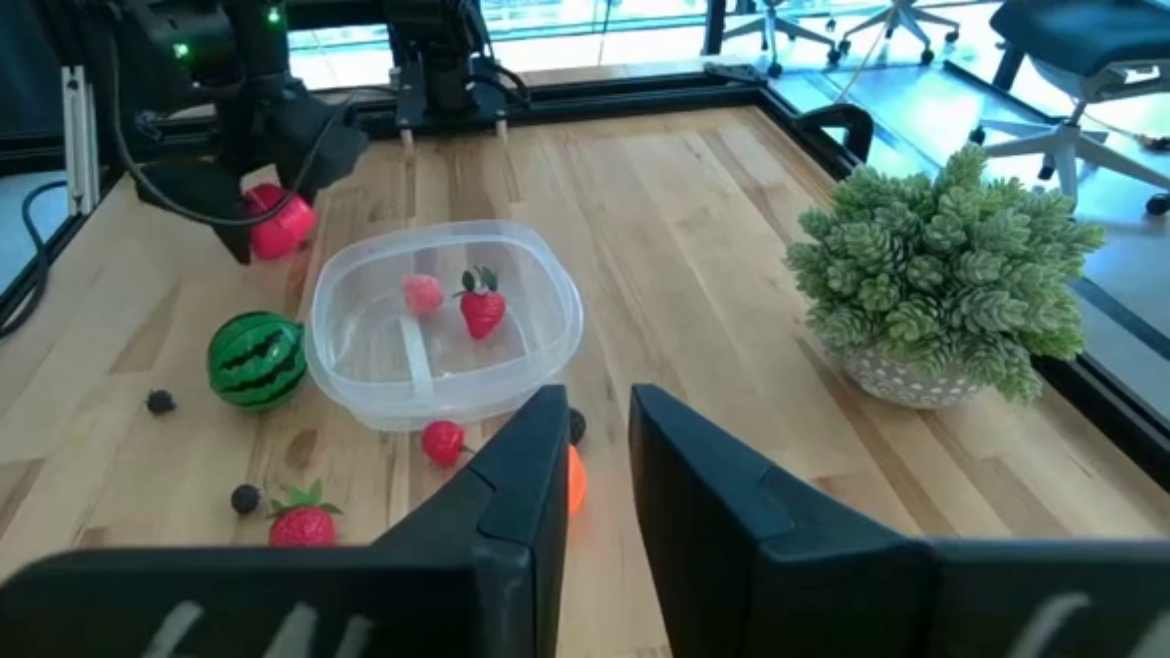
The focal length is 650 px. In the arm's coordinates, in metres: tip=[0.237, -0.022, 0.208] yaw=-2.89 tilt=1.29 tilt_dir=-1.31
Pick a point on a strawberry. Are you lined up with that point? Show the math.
Strawberry: pixel (483, 310)
Where the gripper would land if it went straight down: below the picture
Offset right in the picture: about -0.059 m
Offset up in the picture: about 0.280 m
Picture right, in the arm's axes = (cos(yaw), sin(yaw)) = (cos(-2.89), sin(-2.89)) = (-0.969, -0.249)
Picture up, in the arm's axes = (-sin(yaw), cos(yaw)) = (0.249, -0.969)
Move = offset right * picture right + offset up * picture up = -0.059 * (-0.969, -0.249) + 0.280 * (0.249, -0.969) = (0.127, -0.257) m
Target = tip + move = (0.237, -0.022) + (0.127, -0.257) = (0.364, -0.279) m
Length of the move = sqrt(0.127^2 + (-0.257)^2) = 0.287 m
Lined up (within 0.02 m)? 0.287 >= 0.02, so no
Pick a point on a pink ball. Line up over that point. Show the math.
Pink ball: pixel (417, 294)
Where the gripper would land if it went straight down: below the picture
Offset right in the picture: about -0.110 m
Offset up in the picture: about 0.309 m
Picture right, in the arm's axes = (cos(yaw), sin(yaw)) = (cos(-2.89), sin(-2.89)) = (-0.969, -0.249)
Picture up, in the arm's axes = (-sin(yaw), cos(yaw)) = (0.249, -0.969)
Move = offset right * picture right + offset up * picture up = -0.110 * (-0.969, -0.249) + 0.309 * (0.249, -0.969) = (0.184, -0.272) m
Target = tip + move = (0.237, -0.022) + (0.184, -0.272) = (0.421, -0.294) m
Length of the move = sqrt(0.184^2 + (-0.272)^2) = 0.328 m
Lined up before the move (within 0.02 m)? 0.328 >= 0.02, so no
